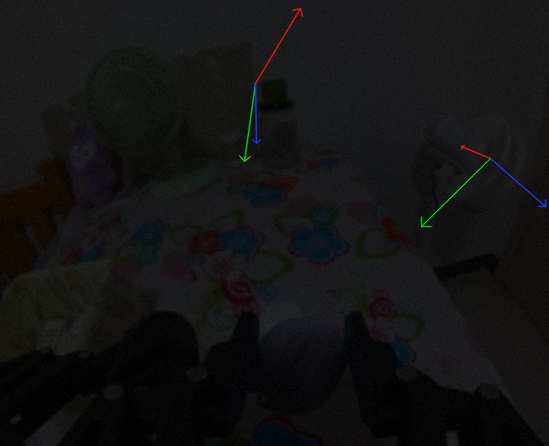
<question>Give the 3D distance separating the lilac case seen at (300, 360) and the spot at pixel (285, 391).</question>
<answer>Approx. 0.015 m.</answer>
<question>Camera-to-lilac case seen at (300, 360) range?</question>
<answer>Approx. 0.104 m.</answer>
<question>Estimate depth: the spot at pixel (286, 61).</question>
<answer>Approx. 0.601 m.</answer>
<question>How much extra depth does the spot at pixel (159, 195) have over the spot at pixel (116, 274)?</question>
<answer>Approx. 0.324 m.</answer>
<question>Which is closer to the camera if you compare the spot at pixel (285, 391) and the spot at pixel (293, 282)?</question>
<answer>The spot at pixel (285, 391).</answer>
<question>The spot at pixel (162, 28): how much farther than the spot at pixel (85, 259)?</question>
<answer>Approx. 0.072 m.</answer>
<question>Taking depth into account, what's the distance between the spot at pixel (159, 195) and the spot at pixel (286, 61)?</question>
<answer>Approx. 0.420 m.</answer>
